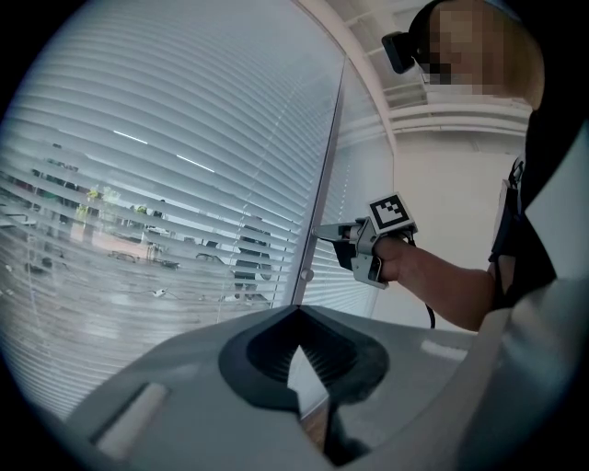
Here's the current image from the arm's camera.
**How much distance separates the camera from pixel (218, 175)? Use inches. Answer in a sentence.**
Pixel (218, 175) sits 7.4in from the camera.

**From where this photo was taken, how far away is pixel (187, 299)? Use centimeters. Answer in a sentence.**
Pixel (187, 299) sits 16.6cm from the camera.

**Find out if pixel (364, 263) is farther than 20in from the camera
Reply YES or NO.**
NO

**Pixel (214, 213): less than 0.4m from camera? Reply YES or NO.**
YES

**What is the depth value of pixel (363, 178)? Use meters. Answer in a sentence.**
The camera sees pixel (363, 178) at a depth of 0.613m.

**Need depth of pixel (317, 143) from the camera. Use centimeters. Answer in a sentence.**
Pixel (317, 143) has a depth from the camera of 34.0cm.

